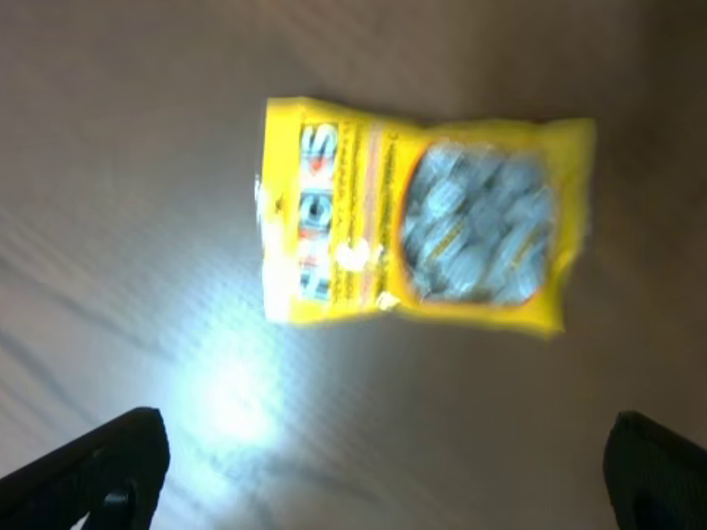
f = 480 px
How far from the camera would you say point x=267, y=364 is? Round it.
28 centimetres
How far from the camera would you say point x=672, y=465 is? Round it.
7 centimetres
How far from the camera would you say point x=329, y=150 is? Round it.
24 centimetres
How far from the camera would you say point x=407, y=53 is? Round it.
25 centimetres
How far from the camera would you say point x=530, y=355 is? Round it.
27 centimetres
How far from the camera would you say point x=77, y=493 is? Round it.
7 centimetres
